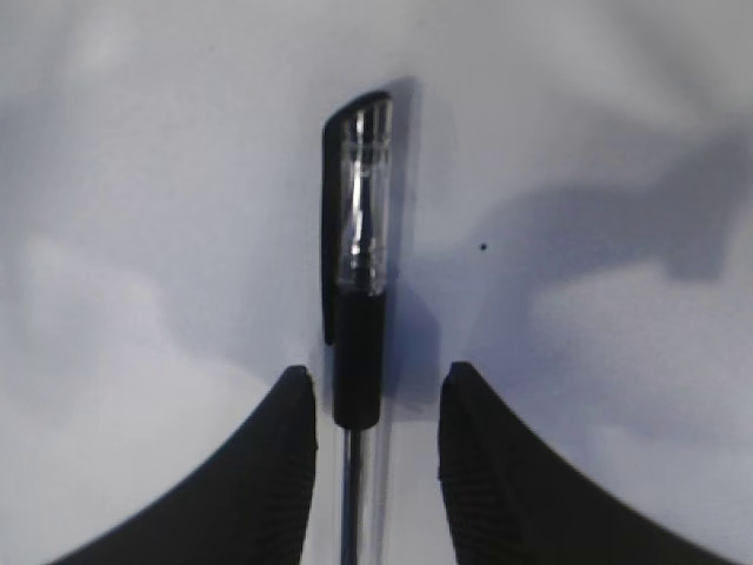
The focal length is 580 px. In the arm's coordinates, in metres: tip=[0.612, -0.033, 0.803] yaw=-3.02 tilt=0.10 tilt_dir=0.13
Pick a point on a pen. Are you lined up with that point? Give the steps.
Pen: pixel (357, 134)
Where the gripper would land: (373, 381)
Offset right in the picture ≈ -0.003 m
Offset up in the picture ≈ 0.052 m
Picture right, in the arm's axes = (cos(yaw), sin(yaw)) = (cos(-3.02), sin(-3.02)) = (-0.993, -0.121)
Picture up, in the arm's axes = (-sin(yaw), cos(yaw)) = (0.121, -0.993)
Move = offset right · picture right + offset up · picture up = -0.003 · (-0.993, -0.121) + 0.052 · (0.121, -0.993) = (0.009, -0.051) m
Target = tip + move = (0.612, -0.033) + (0.009, -0.051) = (0.621, -0.084) m
Distance to move = √(0.009² + (-0.051)²) = 0.052 m
Lined up (within 0.02 m)? 0.052 ≥ 0.02, so no
